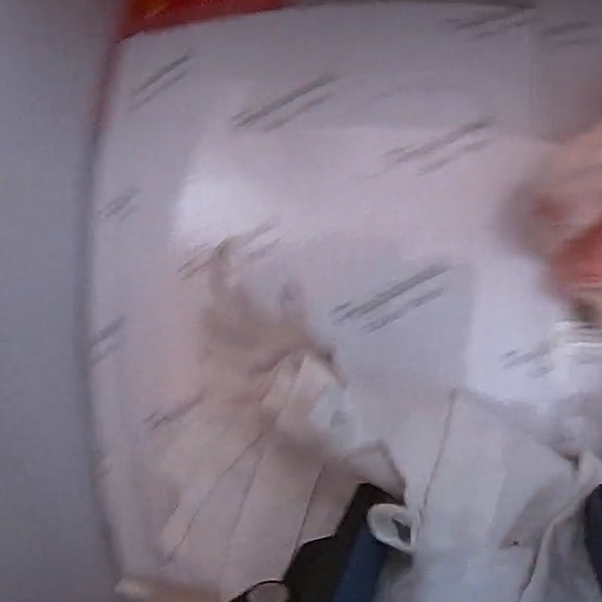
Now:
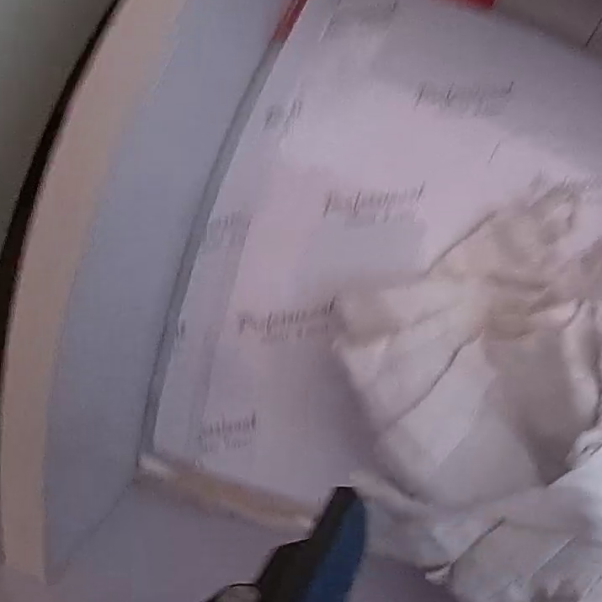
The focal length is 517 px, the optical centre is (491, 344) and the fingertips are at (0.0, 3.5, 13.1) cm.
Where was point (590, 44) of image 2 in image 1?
out of view
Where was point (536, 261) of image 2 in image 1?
[428, 243]
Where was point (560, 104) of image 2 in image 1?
[390, 66]
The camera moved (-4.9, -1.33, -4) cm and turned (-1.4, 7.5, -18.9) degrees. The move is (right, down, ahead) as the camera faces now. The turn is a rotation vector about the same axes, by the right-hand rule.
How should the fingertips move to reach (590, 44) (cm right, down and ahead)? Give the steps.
Same point in image 1: out of view, so can't triangulate
Estimated depth ~ 19.0 cm
Right of the camera ~ 4.2 cm
Down from the camera ~ -12.8 cm
From the fingertips = (right, down, depth) - fingertips = (4.2, -12.8, 19.0) - (0.0, 3.5, 13.1) = (4.2, -16.3, 5.9) cm
Between the fingers? no
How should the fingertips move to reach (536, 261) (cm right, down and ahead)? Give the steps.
Same point in image 1: (428, 243)
Lens distortion: small
Without the rotation = (428, 243) rotated by (1.4, -7.5, 18.9) degrees = (398, 201)
Parallax in x = 398 - 536 = -138 px
Pixels from centre = 398 - 491 = -93 px
Depth = (focal length * move right - pixels from centre * move ahead) / parallax = (517 * (-4.9) - (-93) * (-4)) / (-138) = (-2533.3 - 372) / (-138) = -2905.3 / (-138) = 21.1 cm
Right of the camera = (x - centre x) * depth / focal length = (536 - 491) * 21.1 / 517 = 1.8 cm
Down from the camera = (y - centre y) * depth / focal length = (261 - 344) * 21.1 / 517 = -3.4 cm
From the fingertips = (right, down, depth) - fingertips = (1.8, -3.4, 21.1) - (0.0, 3.5, 13.1) = (1.8, -6.9, 8.0) cm
Between the fingers? no
